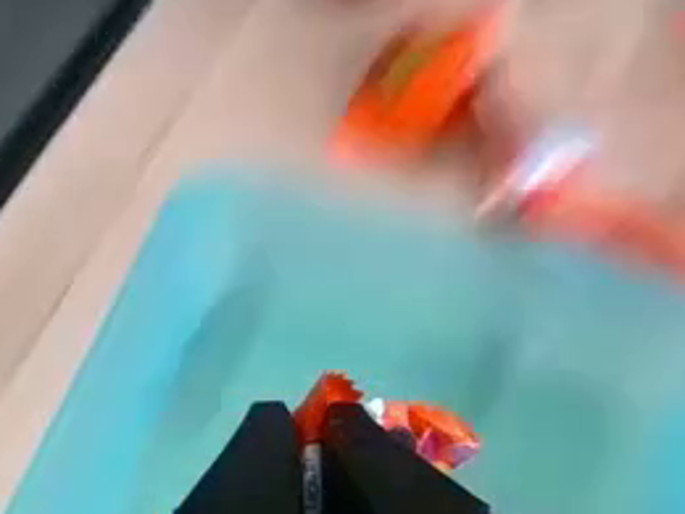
### Looking at this photo, is the spot at [673, 75] or the spot at [146, 510] farther from where the picture was taken?
spot at [673, 75]

### Please tell me the depth of the spot at [625, 449] as seen from the camera. Measure in mm. A rough figure will do. Just the number.
318

### From where this photo was taken, how far away is the spot at [573, 206] (mm)? A rough figure will do. Just the number.
381

